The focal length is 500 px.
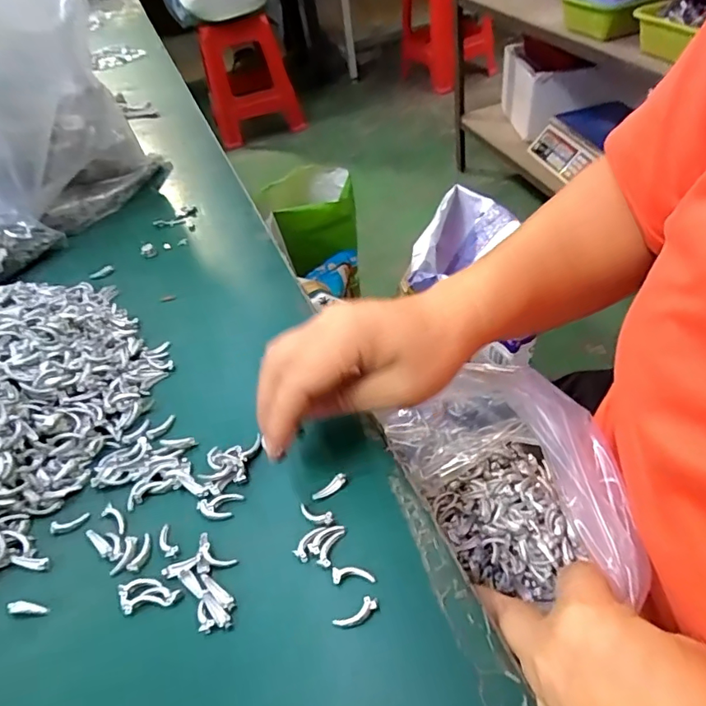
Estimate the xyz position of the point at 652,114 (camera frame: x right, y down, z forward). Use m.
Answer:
(0.165, -0.131, 0.268)

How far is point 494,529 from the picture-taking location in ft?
1.009

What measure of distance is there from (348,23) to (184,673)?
97.48 inches

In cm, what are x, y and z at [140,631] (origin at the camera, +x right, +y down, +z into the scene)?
(-10.1, 13.3, 24.6)

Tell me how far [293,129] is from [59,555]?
2414 millimetres

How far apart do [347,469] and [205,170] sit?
16.93 inches

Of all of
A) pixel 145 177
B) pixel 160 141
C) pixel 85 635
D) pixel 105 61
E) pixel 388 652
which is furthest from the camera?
pixel 105 61

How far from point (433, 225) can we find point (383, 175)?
1.200 m

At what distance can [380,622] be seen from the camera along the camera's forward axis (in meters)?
0.228

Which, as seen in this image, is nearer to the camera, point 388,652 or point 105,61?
point 388,652

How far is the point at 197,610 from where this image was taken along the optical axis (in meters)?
0.244

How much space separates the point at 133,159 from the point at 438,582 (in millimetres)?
523

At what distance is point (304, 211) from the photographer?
0.709 meters

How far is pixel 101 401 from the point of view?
340 mm

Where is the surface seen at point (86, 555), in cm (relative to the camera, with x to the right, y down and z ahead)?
(-14.2, 10.9, 27.8)

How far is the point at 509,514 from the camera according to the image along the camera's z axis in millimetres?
315

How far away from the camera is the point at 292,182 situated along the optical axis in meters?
0.750

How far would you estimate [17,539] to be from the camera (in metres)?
0.287

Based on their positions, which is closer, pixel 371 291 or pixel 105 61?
pixel 105 61

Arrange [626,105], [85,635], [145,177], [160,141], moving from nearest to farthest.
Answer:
[85,635]
[145,177]
[160,141]
[626,105]

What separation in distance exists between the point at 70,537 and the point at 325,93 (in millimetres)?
2474

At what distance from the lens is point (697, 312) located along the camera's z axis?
188 millimetres

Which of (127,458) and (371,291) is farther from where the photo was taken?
(371,291)
